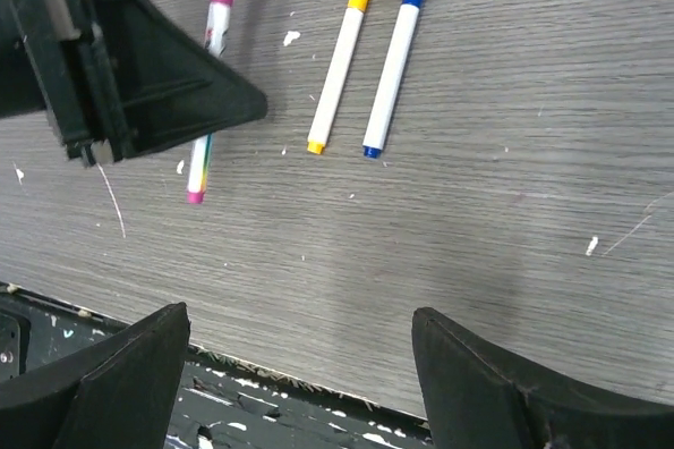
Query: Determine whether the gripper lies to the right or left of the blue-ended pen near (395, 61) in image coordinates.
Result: left
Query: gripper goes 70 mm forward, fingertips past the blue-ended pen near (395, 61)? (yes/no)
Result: no
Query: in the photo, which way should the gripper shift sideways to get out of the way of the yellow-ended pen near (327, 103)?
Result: left
